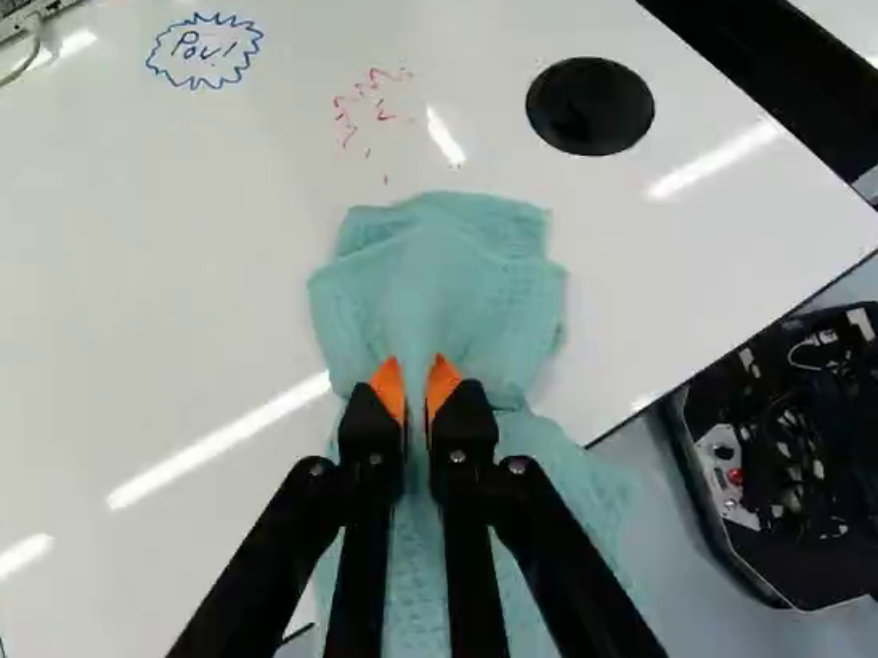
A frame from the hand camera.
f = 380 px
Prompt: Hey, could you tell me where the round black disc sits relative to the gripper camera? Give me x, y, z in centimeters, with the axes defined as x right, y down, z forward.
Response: (13.0, -14.6, 27.9)

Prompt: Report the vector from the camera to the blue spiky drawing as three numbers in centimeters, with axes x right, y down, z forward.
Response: (-18.4, -22.5, 33.9)

